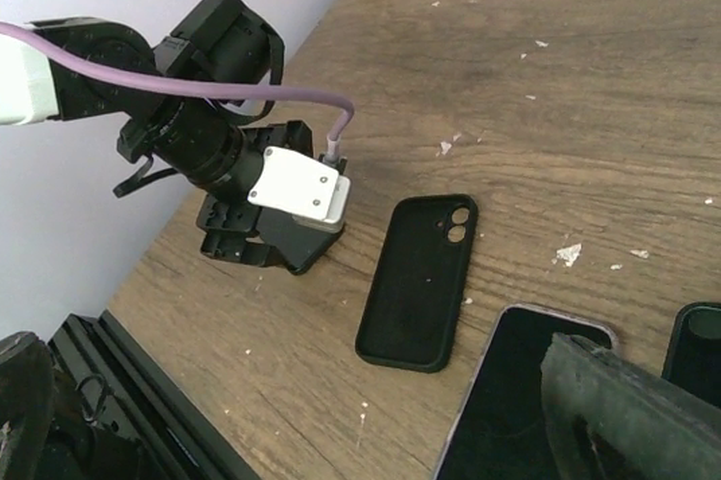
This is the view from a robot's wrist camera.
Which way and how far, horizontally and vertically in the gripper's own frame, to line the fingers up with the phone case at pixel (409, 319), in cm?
Move 8.9 centimeters to the right and 20.0 centimeters down.

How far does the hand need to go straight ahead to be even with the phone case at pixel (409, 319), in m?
Something like 0.252 meters.

